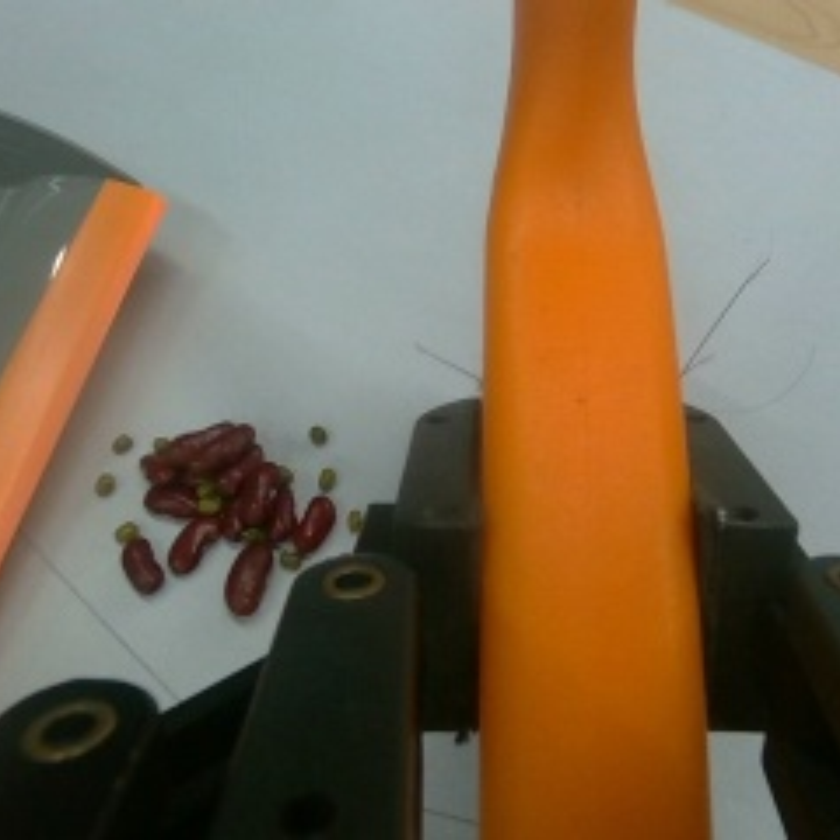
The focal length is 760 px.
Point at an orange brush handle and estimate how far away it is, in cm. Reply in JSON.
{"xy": [593, 680], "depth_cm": 7.4}
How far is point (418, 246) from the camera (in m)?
0.235
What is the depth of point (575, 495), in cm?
8.3
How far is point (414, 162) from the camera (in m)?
0.256
